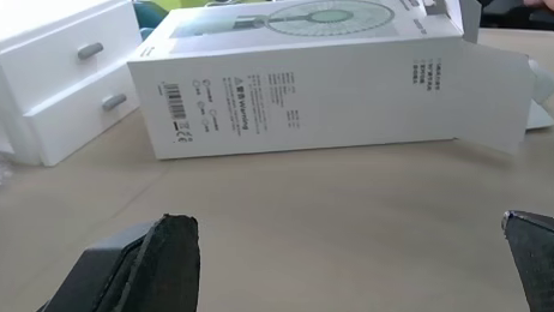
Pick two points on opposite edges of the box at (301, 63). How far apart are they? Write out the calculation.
Physical size ≈ 28.4 cm
Endpoints: (130, 67), (526, 60)
Apparent size = sqrt((526 - 130)^2 + (67 - 60)^2) = 396 px
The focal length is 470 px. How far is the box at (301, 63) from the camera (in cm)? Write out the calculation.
Depth = focal length * physical size / apparent size = 470 * 28.4 / 396 = 33.7 cm
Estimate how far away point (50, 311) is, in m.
0.06
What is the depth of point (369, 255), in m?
0.28
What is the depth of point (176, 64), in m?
0.34
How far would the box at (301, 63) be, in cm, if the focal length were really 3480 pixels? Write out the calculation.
Depth = focal length * physical size / apparent size = 3480 * 28.4 / 396 = 249.6 cm
